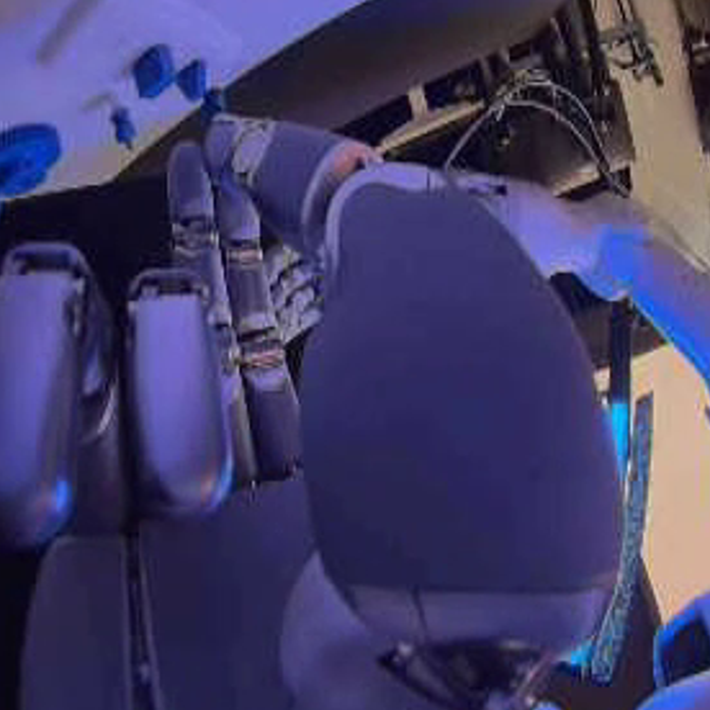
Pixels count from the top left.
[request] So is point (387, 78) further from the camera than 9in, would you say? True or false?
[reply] True
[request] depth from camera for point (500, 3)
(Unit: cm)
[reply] 30.7
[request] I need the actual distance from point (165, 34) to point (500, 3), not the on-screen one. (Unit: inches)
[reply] 15.2
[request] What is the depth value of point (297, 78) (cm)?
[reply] 31.5
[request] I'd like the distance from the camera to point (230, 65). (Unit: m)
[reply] 0.208
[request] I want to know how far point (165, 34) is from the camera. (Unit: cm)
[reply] 13.1
